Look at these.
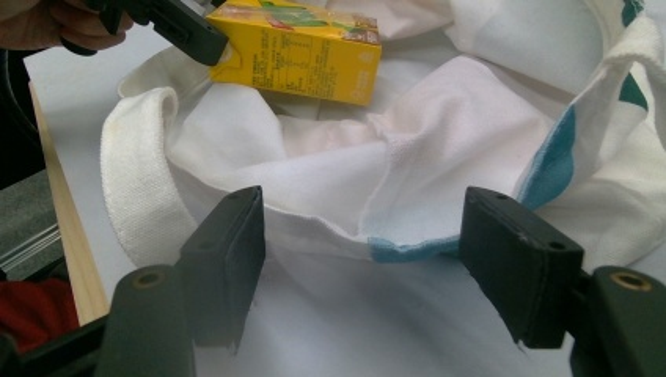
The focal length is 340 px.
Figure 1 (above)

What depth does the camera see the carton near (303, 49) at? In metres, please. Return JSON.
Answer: {"value_m": 0.206}
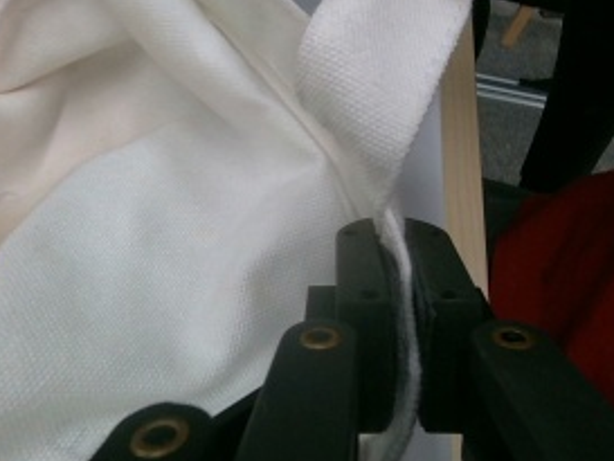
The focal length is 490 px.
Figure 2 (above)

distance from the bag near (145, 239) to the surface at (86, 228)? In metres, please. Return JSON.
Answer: {"value_m": 0.015}
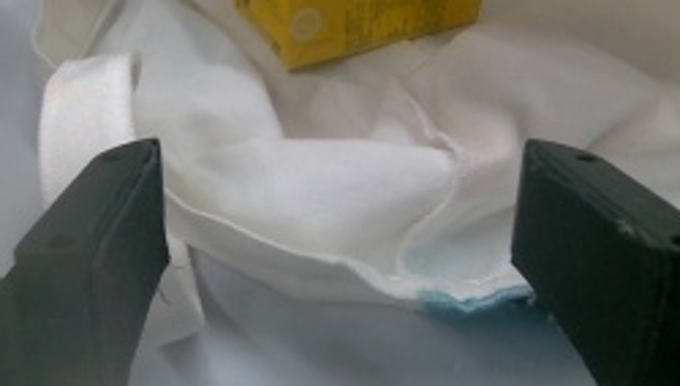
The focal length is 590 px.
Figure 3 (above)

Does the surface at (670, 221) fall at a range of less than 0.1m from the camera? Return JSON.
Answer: {"value": true}
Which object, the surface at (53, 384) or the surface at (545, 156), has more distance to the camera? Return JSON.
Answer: {"value": "surface at (545, 156)"}
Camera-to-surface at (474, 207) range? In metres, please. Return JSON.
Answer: {"value_m": 0.160}
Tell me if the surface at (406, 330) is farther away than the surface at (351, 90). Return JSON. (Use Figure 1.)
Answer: {"value": false}
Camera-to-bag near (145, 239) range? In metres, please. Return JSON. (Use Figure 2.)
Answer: {"value_m": 0.141}
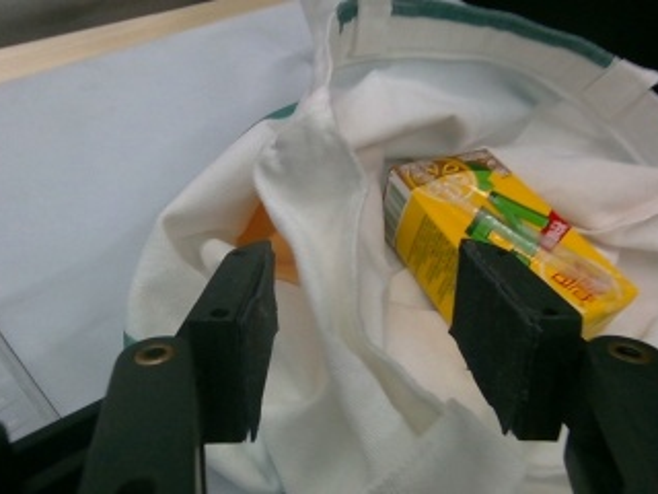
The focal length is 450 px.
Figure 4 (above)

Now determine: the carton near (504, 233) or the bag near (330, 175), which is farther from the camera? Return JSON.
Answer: {"value": "carton"}
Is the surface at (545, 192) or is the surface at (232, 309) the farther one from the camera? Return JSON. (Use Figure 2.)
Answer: {"value": "surface at (545, 192)"}
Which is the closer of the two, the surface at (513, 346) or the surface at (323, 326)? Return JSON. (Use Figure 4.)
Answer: {"value": "surface at (513, 346)"}
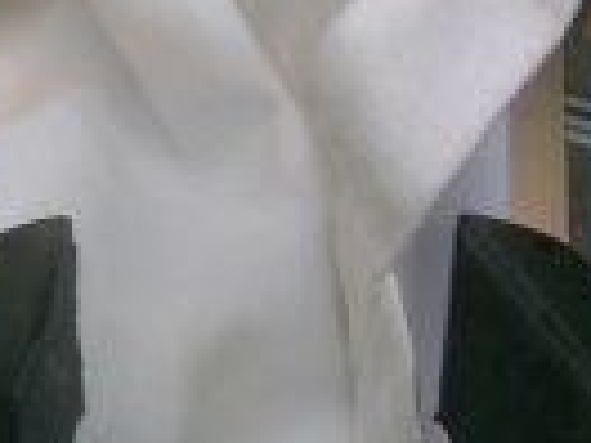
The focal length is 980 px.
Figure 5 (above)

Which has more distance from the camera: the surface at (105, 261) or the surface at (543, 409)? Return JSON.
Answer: {"value": "surface at (105, 261)"}
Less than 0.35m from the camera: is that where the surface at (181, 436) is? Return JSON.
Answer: {"value": true}
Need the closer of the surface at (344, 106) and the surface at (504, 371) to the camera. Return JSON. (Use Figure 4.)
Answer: {"value": "surface at (504, 371)"}
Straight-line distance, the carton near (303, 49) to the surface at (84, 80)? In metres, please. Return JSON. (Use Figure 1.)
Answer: {"value_m": 0.323}
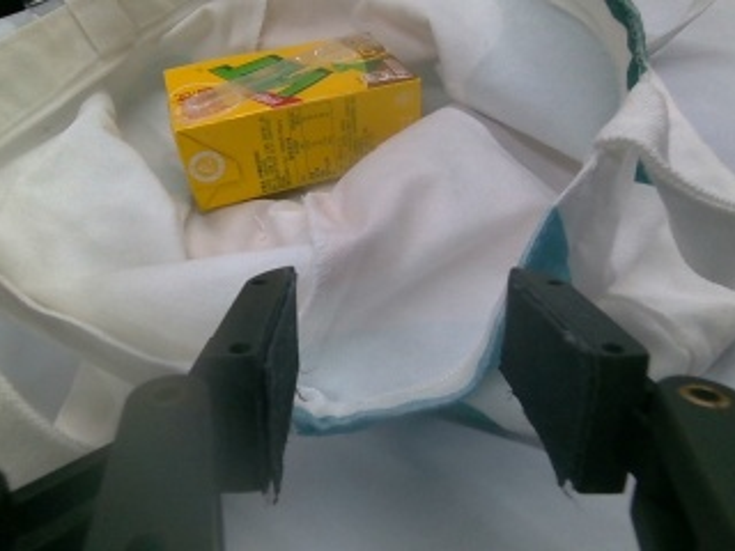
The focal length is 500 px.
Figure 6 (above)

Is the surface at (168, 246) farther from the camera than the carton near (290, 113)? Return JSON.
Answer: {"value": false}
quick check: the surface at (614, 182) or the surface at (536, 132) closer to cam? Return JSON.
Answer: {"value": "surface at (614, 182)"}
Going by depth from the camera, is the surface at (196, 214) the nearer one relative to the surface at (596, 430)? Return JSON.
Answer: {"value": false}
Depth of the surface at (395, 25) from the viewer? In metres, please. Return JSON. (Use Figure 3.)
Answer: {"value_m": 0.257}
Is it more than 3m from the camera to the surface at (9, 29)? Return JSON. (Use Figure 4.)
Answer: {"value": false}
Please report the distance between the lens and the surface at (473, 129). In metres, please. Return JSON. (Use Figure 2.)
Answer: {"value_m": 0.228}
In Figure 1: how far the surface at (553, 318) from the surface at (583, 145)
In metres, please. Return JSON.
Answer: {"value_m": 0.091}
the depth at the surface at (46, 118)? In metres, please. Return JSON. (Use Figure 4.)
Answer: {"value_m": 0.272}
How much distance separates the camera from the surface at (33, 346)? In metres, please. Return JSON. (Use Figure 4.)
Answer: {"value_m": 0.184}
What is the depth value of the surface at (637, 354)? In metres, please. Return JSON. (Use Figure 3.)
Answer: {"value_m": 0.074}
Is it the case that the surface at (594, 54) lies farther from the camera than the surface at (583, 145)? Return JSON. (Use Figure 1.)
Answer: {"value": true}
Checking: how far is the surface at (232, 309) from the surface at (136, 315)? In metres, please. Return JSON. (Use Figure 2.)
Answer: {"value_m": 0.024}
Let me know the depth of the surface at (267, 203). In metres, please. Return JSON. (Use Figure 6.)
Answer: {"value_m": 0.219}
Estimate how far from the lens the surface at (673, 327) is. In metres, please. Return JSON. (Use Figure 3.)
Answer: {"value_m": 0.072}
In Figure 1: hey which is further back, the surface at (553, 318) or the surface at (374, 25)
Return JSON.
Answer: {"value": "surface at (374, 25)"}
